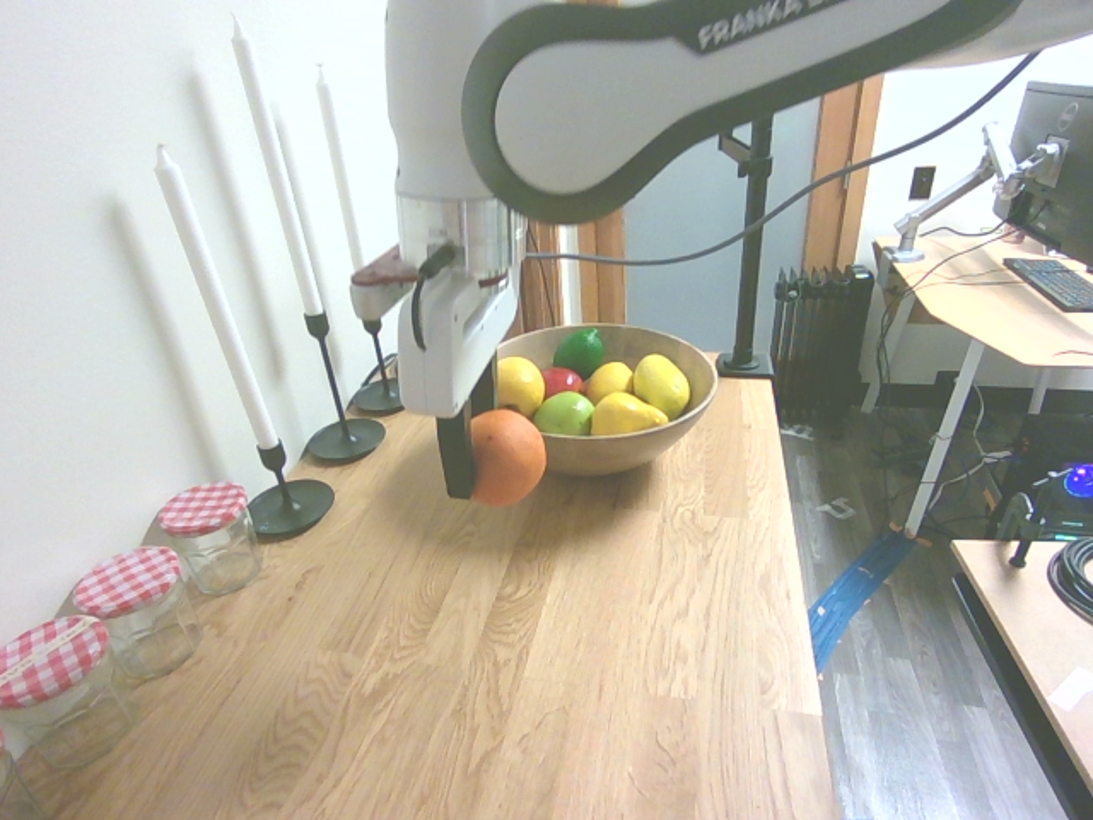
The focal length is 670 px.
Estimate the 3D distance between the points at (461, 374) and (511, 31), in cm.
19.7
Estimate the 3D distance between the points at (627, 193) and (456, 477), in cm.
26.5
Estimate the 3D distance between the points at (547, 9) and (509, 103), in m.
0.043
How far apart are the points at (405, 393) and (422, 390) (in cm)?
1.2
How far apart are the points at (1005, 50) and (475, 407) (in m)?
0.403
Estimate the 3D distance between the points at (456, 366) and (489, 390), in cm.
13.4
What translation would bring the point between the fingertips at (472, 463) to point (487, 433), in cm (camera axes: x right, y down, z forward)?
1.1, -2.4, 1.8
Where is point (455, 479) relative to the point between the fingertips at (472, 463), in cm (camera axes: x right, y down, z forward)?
-0.9, 0.9, -3.6
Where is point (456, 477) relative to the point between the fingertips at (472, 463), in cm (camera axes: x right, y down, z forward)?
-0.8, 0.7, -3.7
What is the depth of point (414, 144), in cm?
40.7
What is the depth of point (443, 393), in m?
0.407
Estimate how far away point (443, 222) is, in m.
0.418
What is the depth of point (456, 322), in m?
0.405
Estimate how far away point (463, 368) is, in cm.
43.0
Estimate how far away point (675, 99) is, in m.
0.299
